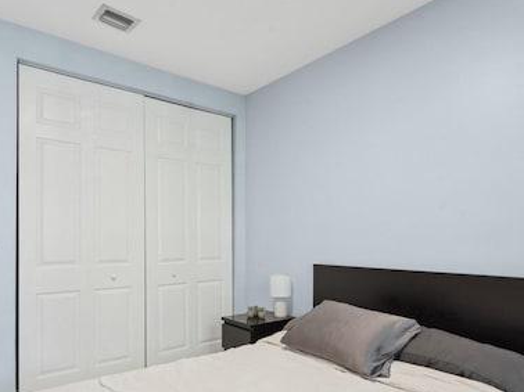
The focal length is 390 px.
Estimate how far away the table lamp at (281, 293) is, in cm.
319.7
